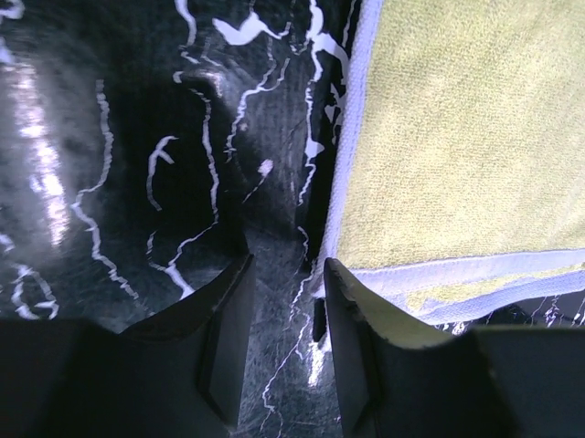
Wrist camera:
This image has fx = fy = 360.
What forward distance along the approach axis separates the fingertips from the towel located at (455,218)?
The towel located at (455,218): 0.039 meters.
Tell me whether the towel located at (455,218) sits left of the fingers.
no
